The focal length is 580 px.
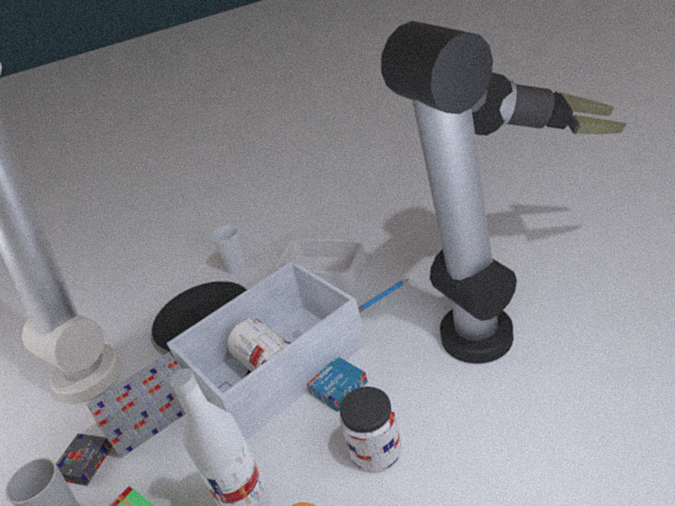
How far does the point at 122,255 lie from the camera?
1.602 meters

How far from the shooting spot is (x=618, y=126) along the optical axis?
1.008 meters

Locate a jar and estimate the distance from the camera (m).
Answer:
[370,428], 0.862 m

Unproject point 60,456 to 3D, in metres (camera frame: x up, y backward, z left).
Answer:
(-0.375, -1.077, 0.511)

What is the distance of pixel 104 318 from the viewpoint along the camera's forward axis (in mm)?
1390

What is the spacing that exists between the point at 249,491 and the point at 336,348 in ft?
1.049

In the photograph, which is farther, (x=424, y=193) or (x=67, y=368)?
(x=424, y=193)

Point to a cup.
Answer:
(230, 248)

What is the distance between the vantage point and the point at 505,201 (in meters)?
1.451

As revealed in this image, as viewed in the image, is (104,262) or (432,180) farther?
(104,262)

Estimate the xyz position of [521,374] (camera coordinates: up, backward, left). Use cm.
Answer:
(-21.1, -102.1, -32.2)

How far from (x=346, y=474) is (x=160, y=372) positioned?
382 millimetres

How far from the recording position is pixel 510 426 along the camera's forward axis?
943mm

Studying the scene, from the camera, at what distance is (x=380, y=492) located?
35.26 inches

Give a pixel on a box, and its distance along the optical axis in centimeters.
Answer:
(336,382), 105.1 centimeters

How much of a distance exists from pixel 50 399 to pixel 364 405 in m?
0.709

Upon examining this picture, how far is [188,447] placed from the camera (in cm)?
79.2

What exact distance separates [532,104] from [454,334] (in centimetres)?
42.7

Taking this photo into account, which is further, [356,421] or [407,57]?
[356,421]

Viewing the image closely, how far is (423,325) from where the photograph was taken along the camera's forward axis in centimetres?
116.4
